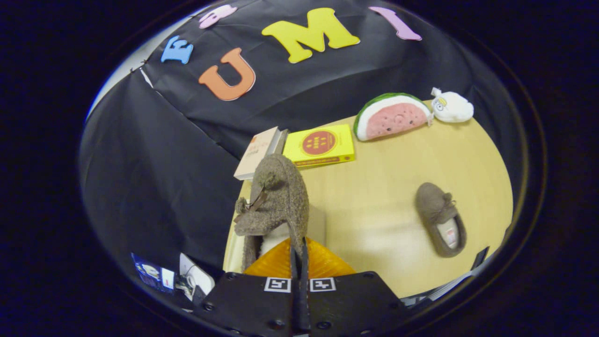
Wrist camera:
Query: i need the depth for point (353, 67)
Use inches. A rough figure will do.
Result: Looking through the camera, point (353, 67) is about 19 in away.
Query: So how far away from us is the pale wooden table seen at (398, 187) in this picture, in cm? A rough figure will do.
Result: The pale wooden table seen at (398, 187) appears at a camera distance of 36 cm.
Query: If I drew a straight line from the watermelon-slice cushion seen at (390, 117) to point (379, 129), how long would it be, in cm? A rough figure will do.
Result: The watermelon-slice cushion seen at (390, 117) and point (379, 129) sit about 7 cm from each other.
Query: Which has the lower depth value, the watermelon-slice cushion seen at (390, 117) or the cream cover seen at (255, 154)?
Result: The nearer to the camera, of the watermelon-slice cushion seen at (390, 117) and the cream cover seen at (255, 154), is the watermelon-slice cushion.
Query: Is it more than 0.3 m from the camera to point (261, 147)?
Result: yes
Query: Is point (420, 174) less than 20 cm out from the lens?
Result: no
